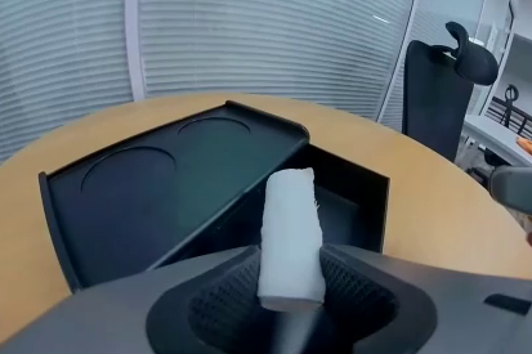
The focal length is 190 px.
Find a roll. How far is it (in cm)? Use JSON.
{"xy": [291, 236], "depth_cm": 9.8}
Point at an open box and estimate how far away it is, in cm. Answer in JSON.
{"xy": [348, 202], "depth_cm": 23.5}
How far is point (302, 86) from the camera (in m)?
0.719
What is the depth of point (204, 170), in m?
0.149
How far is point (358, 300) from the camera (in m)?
0.062
